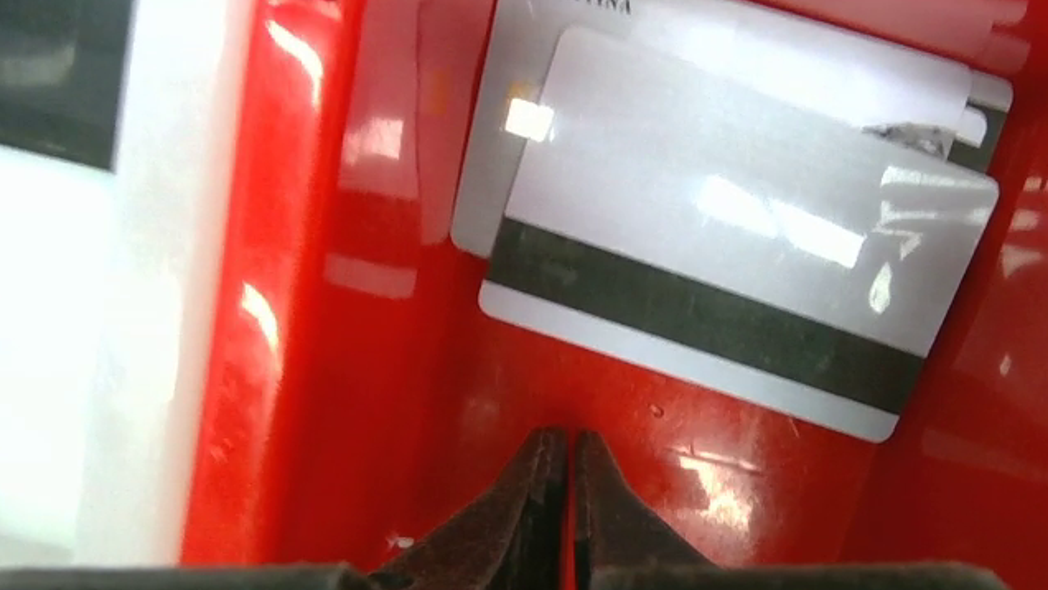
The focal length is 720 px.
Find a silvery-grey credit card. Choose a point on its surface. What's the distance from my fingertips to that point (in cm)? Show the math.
Where the fingertips would meet: at (571, 446), depth ≈ 14.9 cm
Silvery-grey credit card: at (734, 243), depth ≈ 13.0 cm
Ahead = object depth - fingertip depth = 13.0 - 14.9 = -1.9 cm
Right of the fingertips ≈ 3.0 cm
Down from the fingertips ≈ -3.9 cm
Distance = sqrt(ahead^2 + right^2 + down^2) = sqrt((-1.9)^2 + 3.0^2 + (-3.9)^2) = 5.3 cm
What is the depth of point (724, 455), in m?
0.15
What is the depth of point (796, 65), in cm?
12.1
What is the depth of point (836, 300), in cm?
13.4
